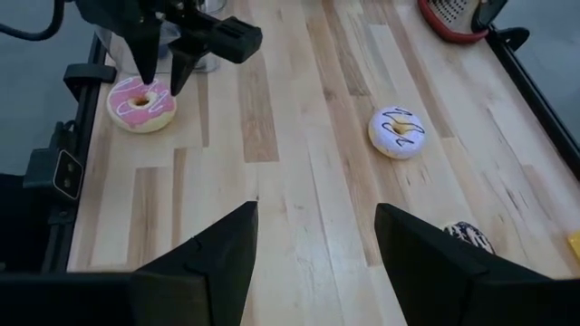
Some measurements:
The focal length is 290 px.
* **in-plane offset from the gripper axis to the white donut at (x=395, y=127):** right 0.14 m; down 0.04 m
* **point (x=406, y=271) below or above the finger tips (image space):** below
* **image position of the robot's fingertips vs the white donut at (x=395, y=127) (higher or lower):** lower
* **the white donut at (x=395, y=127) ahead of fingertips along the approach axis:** 0.33 m
